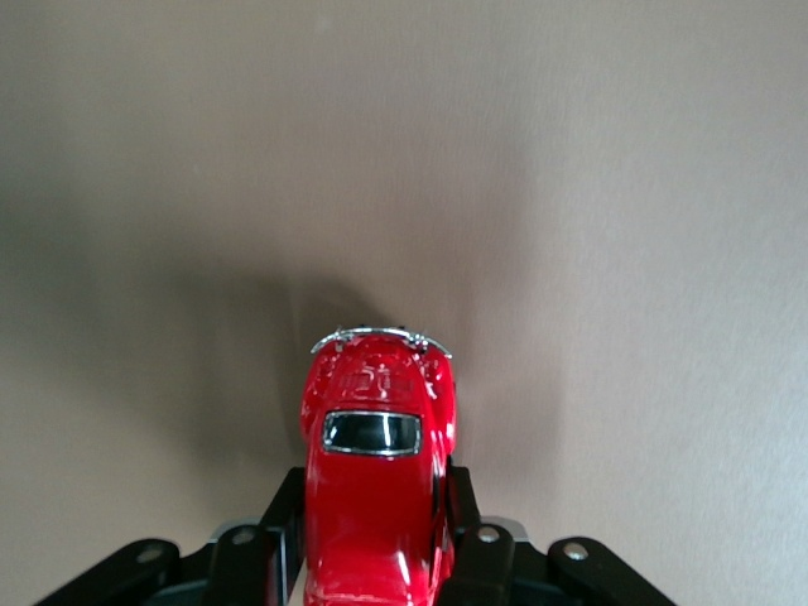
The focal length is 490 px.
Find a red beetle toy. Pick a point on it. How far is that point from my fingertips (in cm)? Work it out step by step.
Where the fingertips would meet: at (377, 493), depth ≈ 16.4 cm
Red beetle toy: at (375, 442), depth ≈ 12.5 cm
Forward = object depth - fingertip depth = 12.5 - 16.4 = -3.9 cm
Right of the fingertips ≈ 0.2 cm
Down from the fingertips ≈ -2.8 cm
Distance = √(forward² + right² + down²) = √((-3.9)² + 0.2² + (-2.8)²) = 4.8 cm
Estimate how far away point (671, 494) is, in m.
0.150
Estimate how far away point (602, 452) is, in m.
0.149
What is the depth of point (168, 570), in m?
0.106
